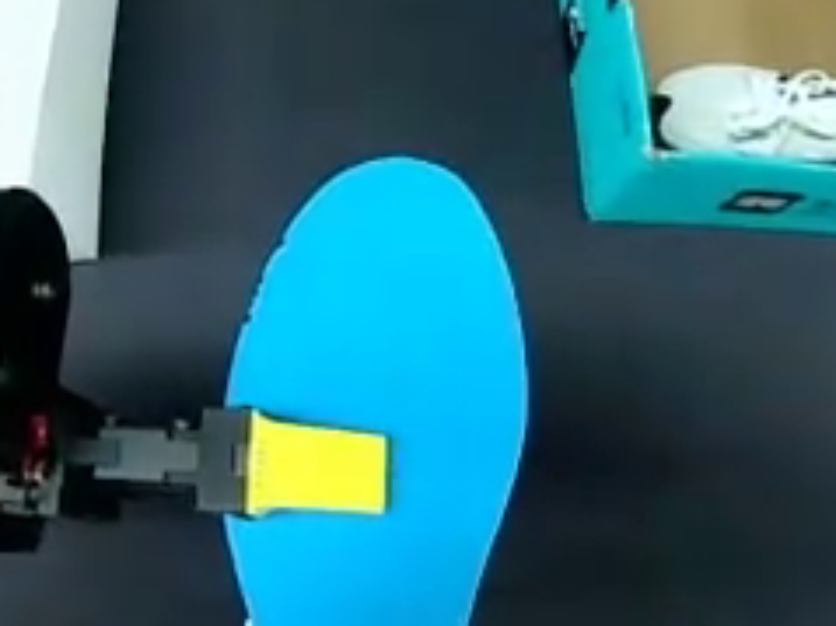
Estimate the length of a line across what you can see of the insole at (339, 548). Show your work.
Actual size ≈ 7.4 cm
Endpoints: (228, 546), (490, 553)
Apparent size = sqrt((490 - 228)^2 + (553 - 546)^2) = 262 px
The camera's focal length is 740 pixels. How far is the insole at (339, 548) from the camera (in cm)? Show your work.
Distance from the camera = focal length * actual size / apparent size = 740 * 7.4 / 262 = 20.9 cm
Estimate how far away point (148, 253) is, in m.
0.56
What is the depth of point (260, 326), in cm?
21.4
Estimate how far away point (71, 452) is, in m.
0.18
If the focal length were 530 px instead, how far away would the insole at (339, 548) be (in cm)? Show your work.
Distance from the camera = focal length * actual size / apparent size = 530 * 7.4 / 262 = 15.0 cm
